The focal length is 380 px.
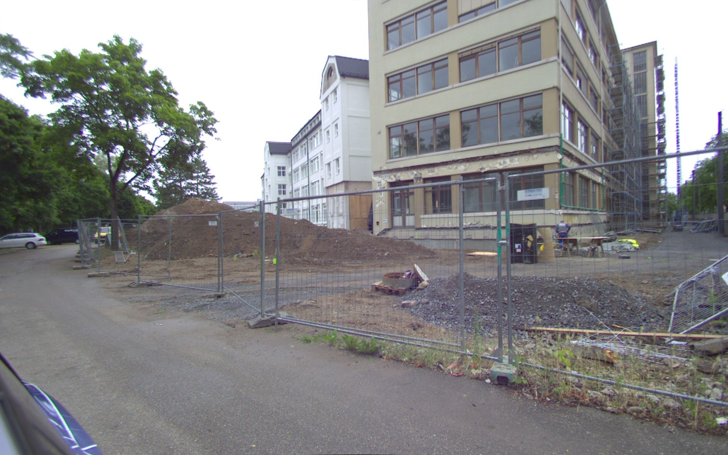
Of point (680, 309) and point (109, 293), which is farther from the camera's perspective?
point (109, 293)

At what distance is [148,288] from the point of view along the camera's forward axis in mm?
10770

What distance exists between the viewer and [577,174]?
86.0 feet

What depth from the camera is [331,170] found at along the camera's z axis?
145 ft

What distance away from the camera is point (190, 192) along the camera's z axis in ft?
253

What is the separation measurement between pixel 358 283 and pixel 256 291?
2.80m

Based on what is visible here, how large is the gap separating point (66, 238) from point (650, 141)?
84.7 metres

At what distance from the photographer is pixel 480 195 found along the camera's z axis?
2449 centimetres

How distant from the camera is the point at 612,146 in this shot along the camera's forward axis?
4350cm

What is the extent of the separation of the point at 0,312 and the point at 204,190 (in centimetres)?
7510

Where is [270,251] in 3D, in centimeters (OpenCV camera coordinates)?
(-465, 132, 2002)

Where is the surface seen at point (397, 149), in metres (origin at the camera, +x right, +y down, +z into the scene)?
(3.36, -6.36, 32.34)

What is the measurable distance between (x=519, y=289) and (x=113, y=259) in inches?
763

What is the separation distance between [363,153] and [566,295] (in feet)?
121

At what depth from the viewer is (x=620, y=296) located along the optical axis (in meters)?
5.88

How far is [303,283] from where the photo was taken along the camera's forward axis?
1114 cm

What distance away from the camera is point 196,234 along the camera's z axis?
69.7 ft

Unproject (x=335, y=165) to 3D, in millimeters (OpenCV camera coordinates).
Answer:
(-2597, -6790, 43170)

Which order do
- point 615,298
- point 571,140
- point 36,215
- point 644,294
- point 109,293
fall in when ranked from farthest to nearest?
1. point 36,215
2. point 571,140
3. point 109,293
4. point 644,294
5. point 615,298

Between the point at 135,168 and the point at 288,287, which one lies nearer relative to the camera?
the point at 288,287

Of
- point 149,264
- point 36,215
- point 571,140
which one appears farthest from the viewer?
point 36,215

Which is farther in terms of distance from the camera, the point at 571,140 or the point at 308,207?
the point at 308,207

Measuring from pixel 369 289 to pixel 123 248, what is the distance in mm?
18416
